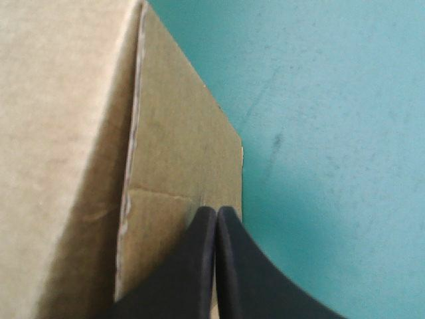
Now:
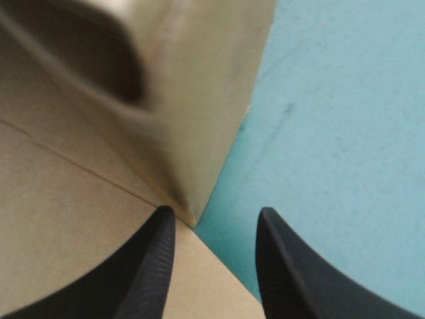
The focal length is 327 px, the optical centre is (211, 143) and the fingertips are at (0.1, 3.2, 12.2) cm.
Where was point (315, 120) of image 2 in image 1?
[303, 145]
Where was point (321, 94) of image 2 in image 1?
[304, 118]
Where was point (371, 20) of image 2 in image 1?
[341, 26]
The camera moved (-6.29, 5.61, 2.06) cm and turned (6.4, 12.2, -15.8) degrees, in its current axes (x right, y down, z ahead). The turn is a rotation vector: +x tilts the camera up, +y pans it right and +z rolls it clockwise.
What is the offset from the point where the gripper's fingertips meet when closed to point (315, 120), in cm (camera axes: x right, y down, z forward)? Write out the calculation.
Same point in image 1: (303, 145)
Lens distortion: small
Without the rotation = (303, 145) rotated by (-6.4, -12.2, 15.8) degrees = (224, 196)
Shift in x = 224 - 315 = -91 px
Pixels from centre = 224 - 211 = 13 px
Depth = (focal length * move right - pixels from centre * move ahead) / shift = (327 * (-6.29) - 13 * 2.06) / (-91) = (-2056.83 - 26.78) / (-91) = -2083.61 / (-91) = 22.9 cm
Right of the camera = (x - centre x) * depth / focal length = (315 - 211) * 22.9 / 327 = 7.3 cm
Down from the camera = (y - centre y) * depth / focal length = (120 - 143) * 22.9 / 327 = -1.6 cm
Offset = (right, down, depth) - fingertips = (7.3, -1.6, 22.9) - (0.1, 3.2, 12.2) = (7.2, -4.8, 10.7) cm
Between the fingers? no
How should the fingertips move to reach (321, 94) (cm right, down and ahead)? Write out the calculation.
Same point in image 1: (304, 118)
Lens distortion: small
Without the rotation = (304, 118) rotated by (-6.4, -12.2, 15.8) degrees = (231, 170)
Shift in x = 231 - 321 = -90 px
Pixels from centre = 231 - 211 = 20 px
Depth = (focal length * move right - pixels from centre * move ahead) / shift = (327 * (-6.29) - 20 * 2.06) / (-90) = (-2056.83 - 41.2) / (-90) = -2098.03 / (-90) = 23.3 cm
Right of the camera = (x - centre x) * depth / focal length = (321 - 211) * 23.3 / 327 = 7.8 cm
Down from the camera = (y - centre y) * depth / focal length = (94 - 143) * 23.3 / 327 = -3.5 cm
Offset = (right, down, depth) - fingertips = (7.8, -3.5, 23.3) - (0.1, 3.2, 12.2) = (7.7, -6.7, 11.1) cm
Between the fingers? no
